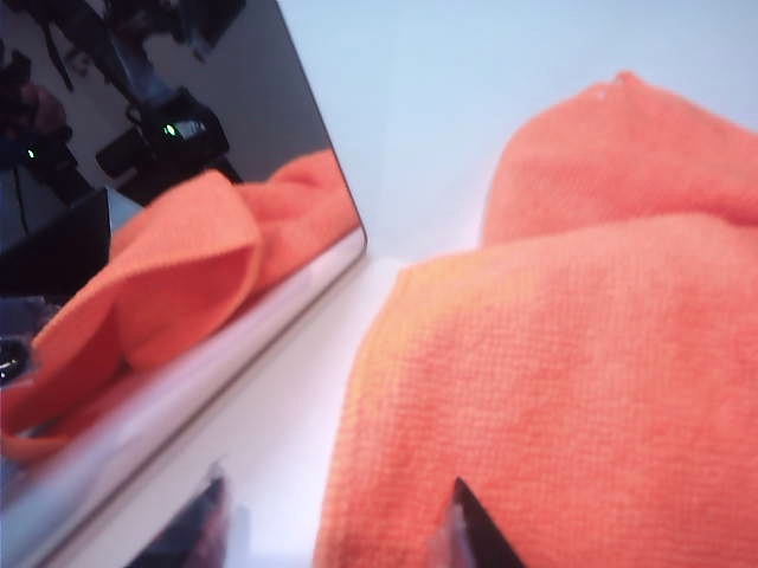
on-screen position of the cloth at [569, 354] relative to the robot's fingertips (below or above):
above
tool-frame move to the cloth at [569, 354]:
5 cm to the right / 1 cm up / 3 cm forward
